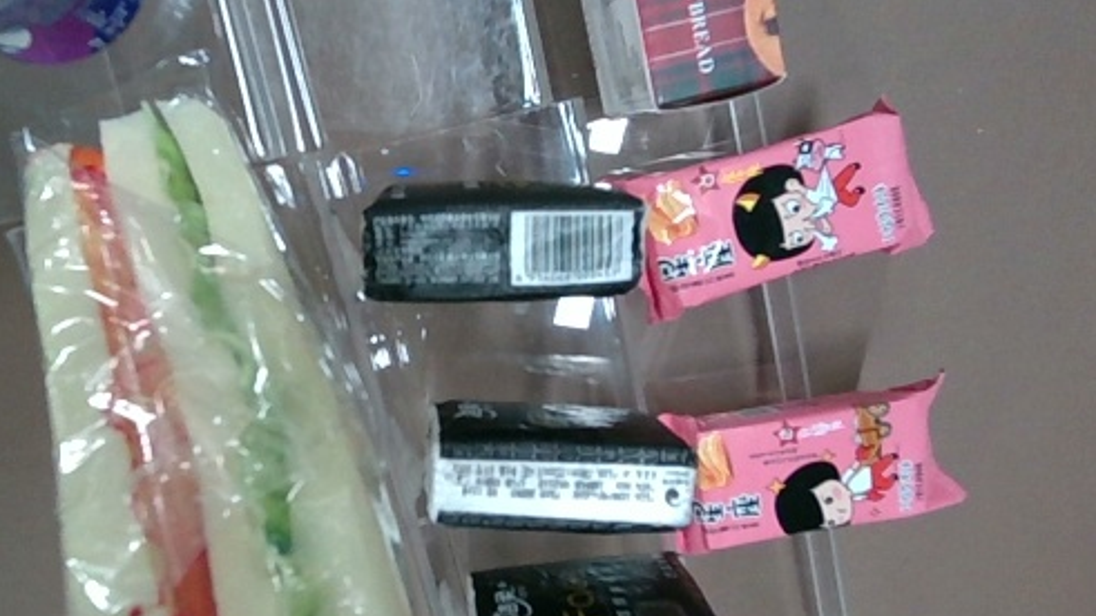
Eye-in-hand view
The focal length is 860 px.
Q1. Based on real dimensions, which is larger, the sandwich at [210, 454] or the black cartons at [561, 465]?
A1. the sandwich

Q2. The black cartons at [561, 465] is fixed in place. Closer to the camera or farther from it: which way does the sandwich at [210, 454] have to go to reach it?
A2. farther

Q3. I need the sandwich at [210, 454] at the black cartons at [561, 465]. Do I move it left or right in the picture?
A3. right

